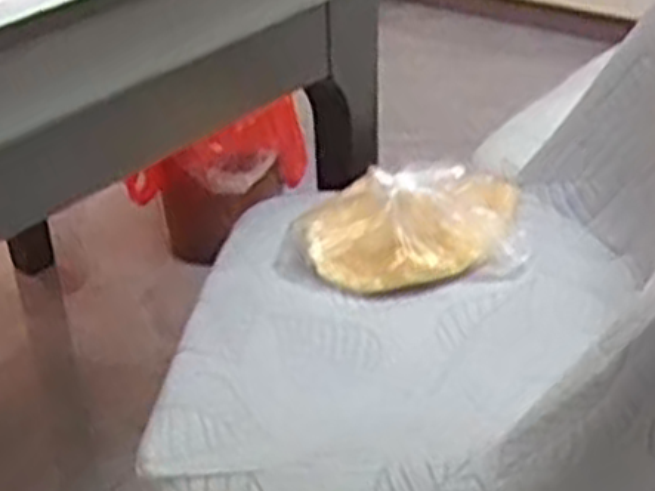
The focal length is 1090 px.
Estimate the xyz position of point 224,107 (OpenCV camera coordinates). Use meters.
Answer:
(-0.095, -0.126, 0.989)

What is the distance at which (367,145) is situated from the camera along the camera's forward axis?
1.181 metres

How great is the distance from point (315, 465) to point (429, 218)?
0.268 metres

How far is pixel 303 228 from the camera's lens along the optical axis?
3.204 ft

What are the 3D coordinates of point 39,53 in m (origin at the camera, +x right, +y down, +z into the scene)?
(-0.209, -0.139, 0.779)

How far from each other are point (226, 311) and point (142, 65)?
8.74 inches

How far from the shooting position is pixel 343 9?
1066 mm

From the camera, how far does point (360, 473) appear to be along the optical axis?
75.2cm

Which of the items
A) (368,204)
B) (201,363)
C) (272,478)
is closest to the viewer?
(272,478)

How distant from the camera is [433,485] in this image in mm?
743

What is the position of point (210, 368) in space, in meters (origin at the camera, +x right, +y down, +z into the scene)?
(-0.093, 0.099, 0.862)

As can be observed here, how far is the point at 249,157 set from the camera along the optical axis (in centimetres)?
168.2

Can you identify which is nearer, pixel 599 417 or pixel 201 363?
pixel 599 417

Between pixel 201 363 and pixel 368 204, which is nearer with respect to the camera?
pixel 201 363

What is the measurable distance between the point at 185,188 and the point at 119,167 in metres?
0.732

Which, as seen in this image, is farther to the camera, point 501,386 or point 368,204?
point 368,204

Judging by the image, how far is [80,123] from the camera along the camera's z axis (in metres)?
0.852

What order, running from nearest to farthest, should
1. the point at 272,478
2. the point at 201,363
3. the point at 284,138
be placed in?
the point at 272,478
the point at 201,363
the point at 284,138

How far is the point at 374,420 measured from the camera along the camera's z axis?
0.789 m

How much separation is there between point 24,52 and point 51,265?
98.2cm

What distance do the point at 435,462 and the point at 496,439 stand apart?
0.047 m

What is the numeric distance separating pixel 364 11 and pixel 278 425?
0.481m

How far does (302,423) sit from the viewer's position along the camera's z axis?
791 millimetres
